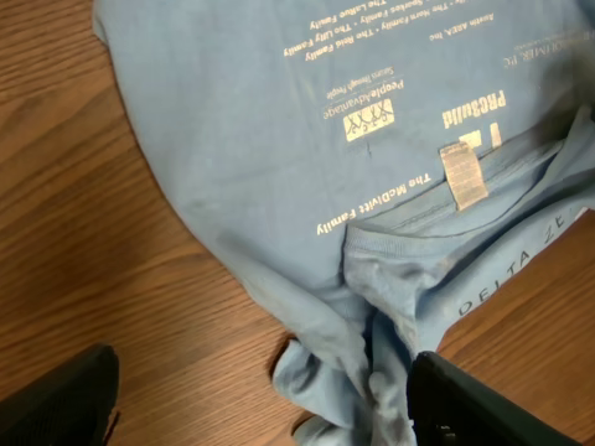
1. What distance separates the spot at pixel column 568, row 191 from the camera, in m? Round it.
About 0.34m.
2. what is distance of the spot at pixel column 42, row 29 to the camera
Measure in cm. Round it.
I'd estimate 22cm.
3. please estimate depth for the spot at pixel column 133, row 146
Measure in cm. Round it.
25cm, roughly.
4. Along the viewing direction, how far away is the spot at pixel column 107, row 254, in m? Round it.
It's about 0.25m away.
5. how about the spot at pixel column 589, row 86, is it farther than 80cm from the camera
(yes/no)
No
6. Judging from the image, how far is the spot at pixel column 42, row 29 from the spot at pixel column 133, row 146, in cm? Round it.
Straight line: 8cm.
